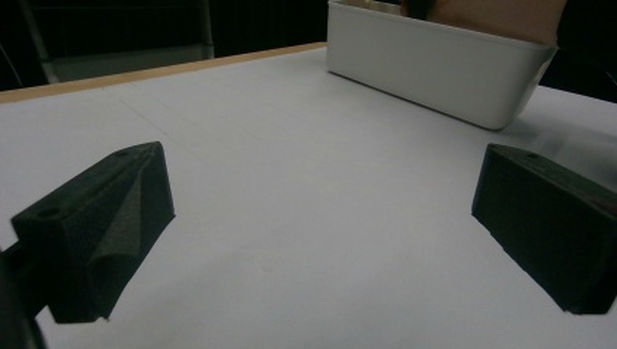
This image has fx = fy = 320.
The segment joining the surface at [168, 297] and the surface at [309, 134] has a length of twenty centimetres.
From the lens, the surface at [198, 103] is about thirty-four centimetres away.
Measured from the camera, the surface at [309, 134] is thirty-one centimetres away.
